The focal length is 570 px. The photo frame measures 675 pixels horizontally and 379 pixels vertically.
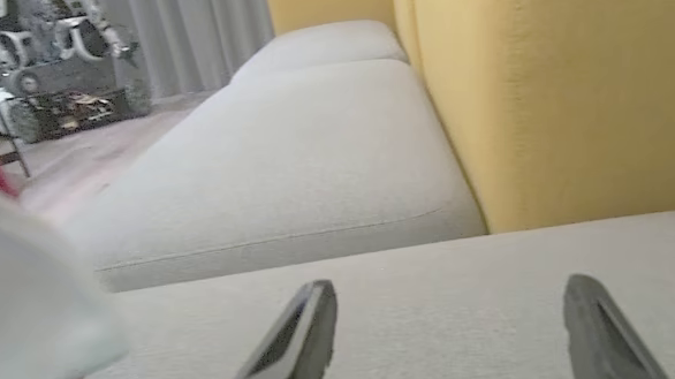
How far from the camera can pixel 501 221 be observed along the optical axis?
64.5 cm

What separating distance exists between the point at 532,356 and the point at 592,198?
31.4 centimetres

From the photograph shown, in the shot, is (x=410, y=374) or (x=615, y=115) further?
(x=615, y=115)

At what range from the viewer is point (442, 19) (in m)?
0.935

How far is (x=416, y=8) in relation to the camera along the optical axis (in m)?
1.583

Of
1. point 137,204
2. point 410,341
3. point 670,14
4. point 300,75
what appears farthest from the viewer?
point 300,75

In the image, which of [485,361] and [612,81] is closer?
[485,361]

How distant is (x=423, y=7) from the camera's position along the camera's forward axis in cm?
131.5

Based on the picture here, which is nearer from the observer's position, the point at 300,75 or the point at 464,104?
the point at 464,104

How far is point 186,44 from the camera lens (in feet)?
12.725

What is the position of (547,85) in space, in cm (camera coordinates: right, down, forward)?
(20.4, -10.2, 54.0)

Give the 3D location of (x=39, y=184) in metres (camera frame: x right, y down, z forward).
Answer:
(-1.142, -0.007, 2.450)

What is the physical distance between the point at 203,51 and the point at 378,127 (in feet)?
10.454

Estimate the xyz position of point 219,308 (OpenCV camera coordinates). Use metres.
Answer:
(-0.089, 0.092, 0.450)

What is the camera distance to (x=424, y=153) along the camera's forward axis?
0.816m

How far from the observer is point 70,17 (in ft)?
11.338

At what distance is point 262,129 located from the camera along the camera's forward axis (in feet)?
3.287

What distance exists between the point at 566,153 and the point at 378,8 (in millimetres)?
2413

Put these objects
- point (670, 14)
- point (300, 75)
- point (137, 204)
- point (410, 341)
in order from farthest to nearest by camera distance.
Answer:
point (300, 75), point (137, 204), point (670, 14), point (410, 341)

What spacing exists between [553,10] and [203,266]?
1.507 ft

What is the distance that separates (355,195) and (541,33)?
0.290m

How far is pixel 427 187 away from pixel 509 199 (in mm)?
121

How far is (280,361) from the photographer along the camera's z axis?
0.293 feet
